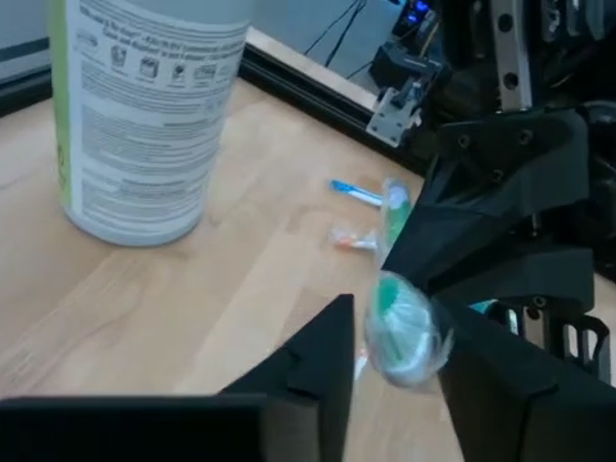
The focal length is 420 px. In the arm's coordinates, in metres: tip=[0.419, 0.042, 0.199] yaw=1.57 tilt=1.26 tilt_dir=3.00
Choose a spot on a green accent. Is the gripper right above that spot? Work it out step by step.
Green accent: pixel (59, 46)
Going straight down, the gripper lands: below the picture
Gap right in the picture ≈ -0.166 m
Gap up in the picture ≈ 0.167 m
Picture right, in the arm's axes = (cos(yaw), sin(yaw)) = (cos(1.57), sin(1.57)) = (0.001, 1.000)
Picture up, in the arm's axes = (-sin(yaw), cos(yaw)) = (-1.000, 0.001)
Move = gap right × picture right + gap up × picture up = -0.166 × (0.001, 1.000) + 0.167 × (-1.000, 0.001) = (-0.167, -0.166) m
Goal = tip + move = (0.419, 0.042) + (-0.167, -0.166) = (0.252, -0.124) m
Length of the move = √((-0.167)² + (-0.166)²) = 0.235 m
Lined up (within 0.02 m)? 0.235 ≥ 0.02, so no
